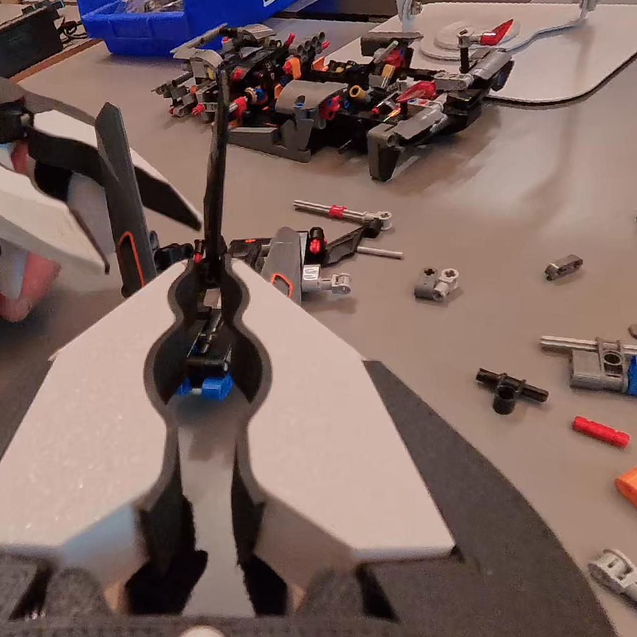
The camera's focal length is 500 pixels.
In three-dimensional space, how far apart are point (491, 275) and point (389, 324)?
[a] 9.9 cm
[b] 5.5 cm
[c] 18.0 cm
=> b
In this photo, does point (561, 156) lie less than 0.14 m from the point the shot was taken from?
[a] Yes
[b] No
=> b
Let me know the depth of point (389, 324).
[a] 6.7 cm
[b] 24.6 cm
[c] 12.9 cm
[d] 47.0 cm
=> b
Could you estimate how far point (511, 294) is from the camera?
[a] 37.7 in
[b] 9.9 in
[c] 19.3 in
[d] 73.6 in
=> b
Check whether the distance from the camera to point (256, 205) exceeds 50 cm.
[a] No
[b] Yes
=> a
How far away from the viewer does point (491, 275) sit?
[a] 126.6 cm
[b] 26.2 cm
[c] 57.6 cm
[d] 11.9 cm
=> b
